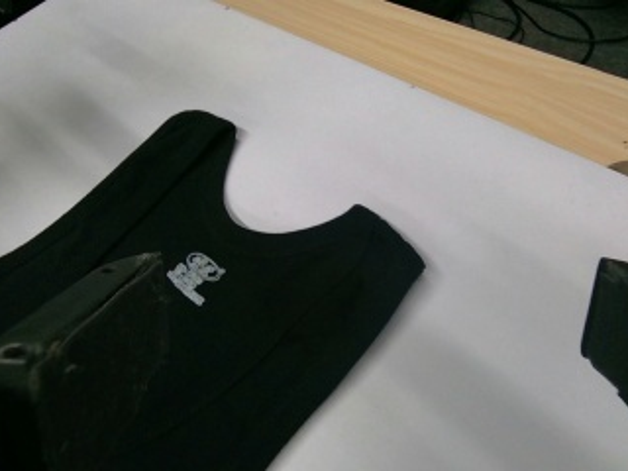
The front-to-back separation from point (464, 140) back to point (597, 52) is 928 mm.
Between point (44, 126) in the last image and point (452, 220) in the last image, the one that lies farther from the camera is point (44, 126) in the last image.
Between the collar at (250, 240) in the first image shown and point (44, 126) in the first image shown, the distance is 222 mm.
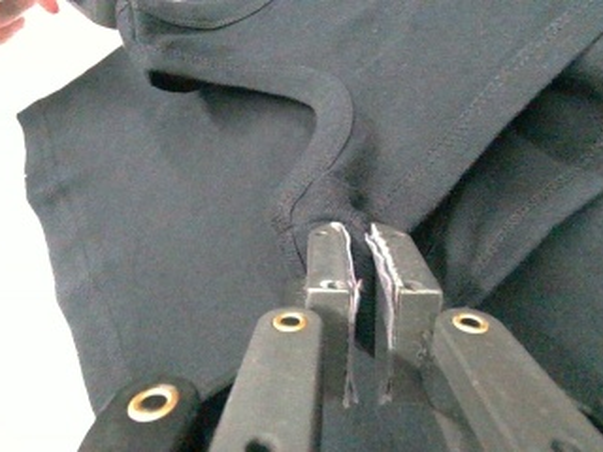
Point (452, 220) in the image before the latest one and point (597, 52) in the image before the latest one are 1313 mm apart.
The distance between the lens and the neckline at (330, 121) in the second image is 169 mm.
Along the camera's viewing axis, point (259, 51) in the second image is 210 mm out.
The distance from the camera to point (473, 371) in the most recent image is 57 mm.
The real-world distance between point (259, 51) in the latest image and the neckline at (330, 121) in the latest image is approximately 70 mm.
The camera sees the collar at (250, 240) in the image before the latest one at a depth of 240 mm.
